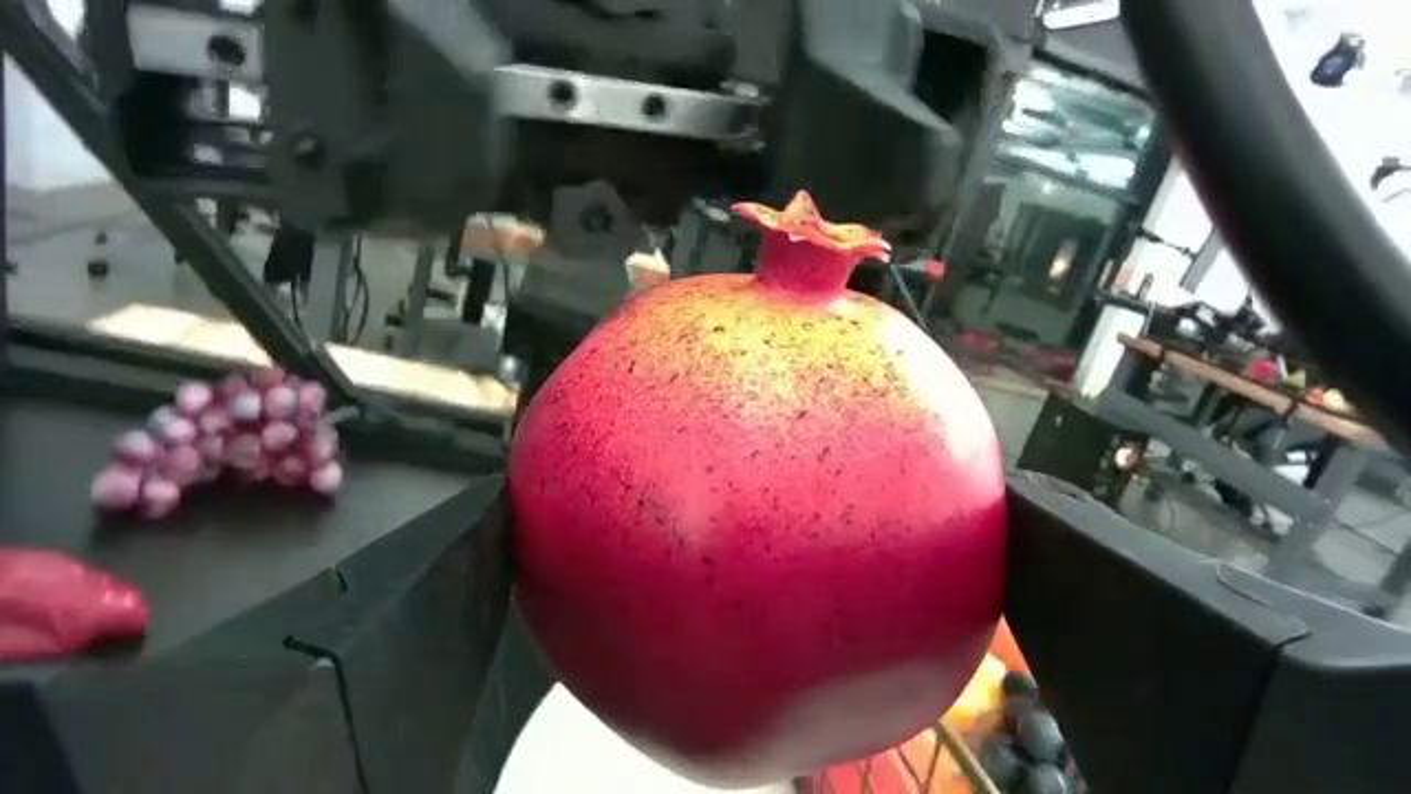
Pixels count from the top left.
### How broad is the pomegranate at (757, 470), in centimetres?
6.7

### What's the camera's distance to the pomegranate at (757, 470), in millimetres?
85

